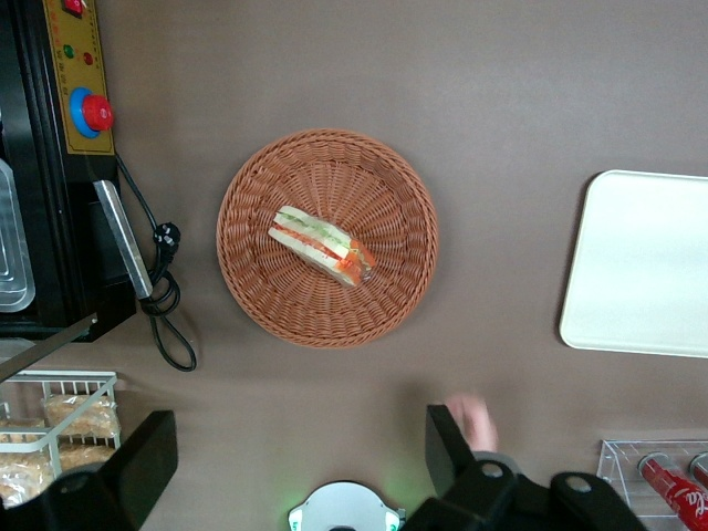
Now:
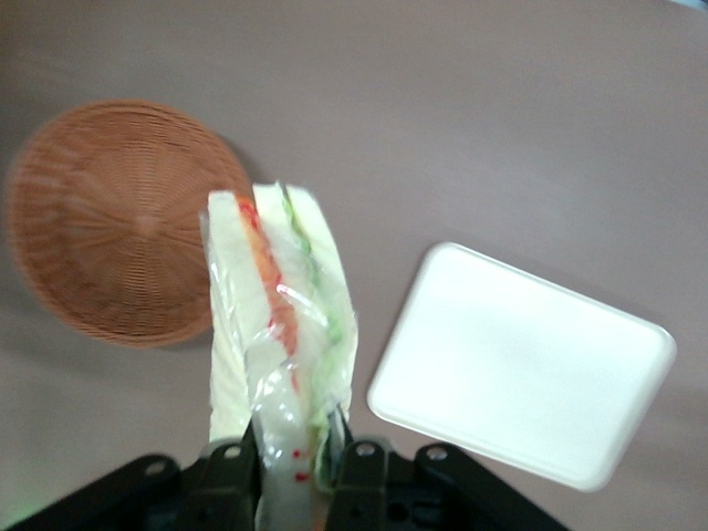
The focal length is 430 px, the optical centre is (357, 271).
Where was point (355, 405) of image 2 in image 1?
[548, 342]
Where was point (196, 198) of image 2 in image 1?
[367, 201]
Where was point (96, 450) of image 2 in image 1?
[334, 439]
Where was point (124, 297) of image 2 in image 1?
[327, 306]
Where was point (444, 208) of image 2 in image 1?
[593, 140]
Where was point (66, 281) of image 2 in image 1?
[278, 306]
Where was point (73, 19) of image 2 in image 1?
[218, 77]
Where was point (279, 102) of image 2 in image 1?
[416, 90]
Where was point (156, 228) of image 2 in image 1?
hidden
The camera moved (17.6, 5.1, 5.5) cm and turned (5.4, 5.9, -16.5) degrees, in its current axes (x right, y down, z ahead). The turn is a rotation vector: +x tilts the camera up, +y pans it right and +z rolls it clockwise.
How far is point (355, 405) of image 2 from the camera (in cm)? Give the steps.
In image 1: (548, 342)
Lens distortion: small
Corrected for the turn = (548, 342) rotated by (-5.4, -5.9, 16.5) degrees = (469, 425)
Parallax in x = 469 - 355 = 114 px
Pixels from centre = 469 - 357 = 112 px
Depth = (focal length * move right - pixels from centre * move ahead) / parallax = (430 * 17.6 - 112 * 5.5) / 114 = (7568 - 616) / 114 = 6952 / 114 = 61.0 cm
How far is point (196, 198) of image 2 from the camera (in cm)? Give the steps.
In image 1: (367, 201)
Lens distortion: small
Corrected for the turn = (367, 201) rotated by (-5.4, -5.9, 16.5) degrees = (337, 241)
Parallax in x = 337 - 196 = 141 px
Pixels from centre = 337 - 357 = -20 px
Depth = (focal length * move right - pixels from centre * move ahead) / parallax = (430 * 17.6 - (-20) * 5.5) / 141 = (7568 - (-110)) / 141 = 7678 / 141 = 54.5 cm
